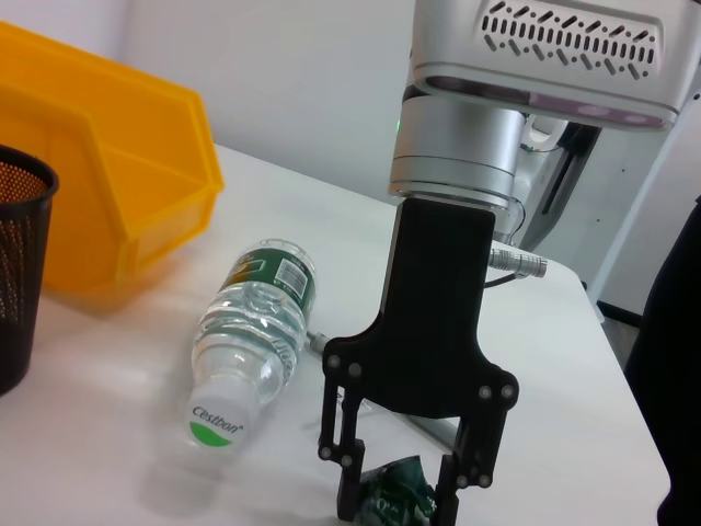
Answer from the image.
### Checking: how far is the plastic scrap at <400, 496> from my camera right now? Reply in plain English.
Looks like 31.1 centimeters.

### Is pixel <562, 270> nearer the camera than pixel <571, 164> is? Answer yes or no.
yes

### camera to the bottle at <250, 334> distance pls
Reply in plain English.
I'd say 34.8 centimeters.

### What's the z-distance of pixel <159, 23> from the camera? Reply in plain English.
That's 81.5 centimeters.

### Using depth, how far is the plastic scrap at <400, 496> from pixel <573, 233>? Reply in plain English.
About 181.0 centimeters.

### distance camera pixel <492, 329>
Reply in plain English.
57.0 centimeters or so.

